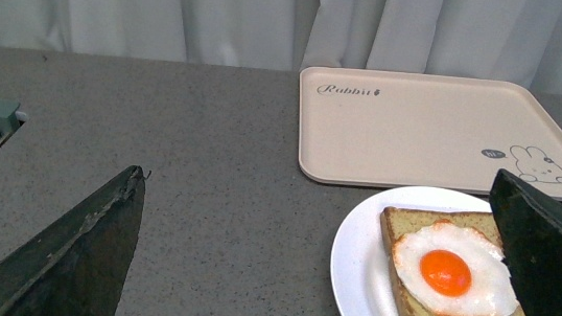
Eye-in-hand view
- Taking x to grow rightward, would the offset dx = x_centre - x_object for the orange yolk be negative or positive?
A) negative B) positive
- A
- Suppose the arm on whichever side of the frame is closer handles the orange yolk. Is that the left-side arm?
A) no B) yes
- A
